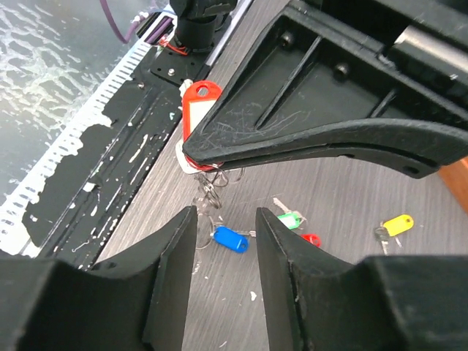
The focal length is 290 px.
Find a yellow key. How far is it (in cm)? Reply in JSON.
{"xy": [402, 223], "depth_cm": 43.0}
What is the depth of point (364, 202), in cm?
44.5
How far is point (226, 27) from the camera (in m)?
0.533
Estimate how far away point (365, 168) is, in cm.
47.2
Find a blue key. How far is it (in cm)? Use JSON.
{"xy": [224, 237], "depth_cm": 37.2}
